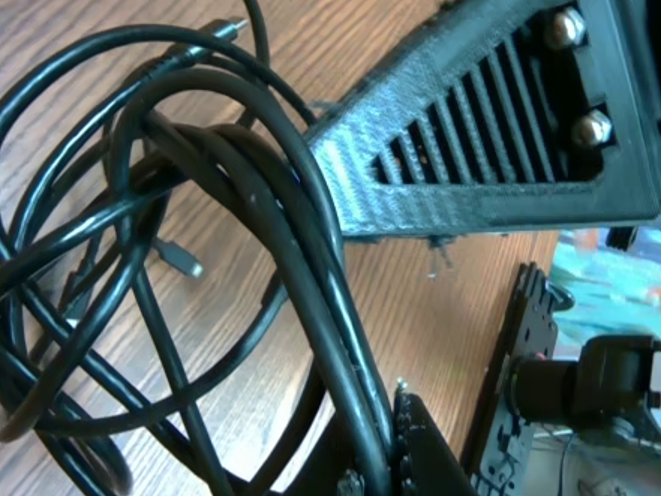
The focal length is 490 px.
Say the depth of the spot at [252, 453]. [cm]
34.1 cm
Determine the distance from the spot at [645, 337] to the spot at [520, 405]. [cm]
13.3 cm
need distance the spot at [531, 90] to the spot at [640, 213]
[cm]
3.5 cm
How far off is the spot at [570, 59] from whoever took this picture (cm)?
9.3 cm
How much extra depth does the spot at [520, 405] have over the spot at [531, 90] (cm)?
35.8 cm
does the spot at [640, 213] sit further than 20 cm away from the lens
No
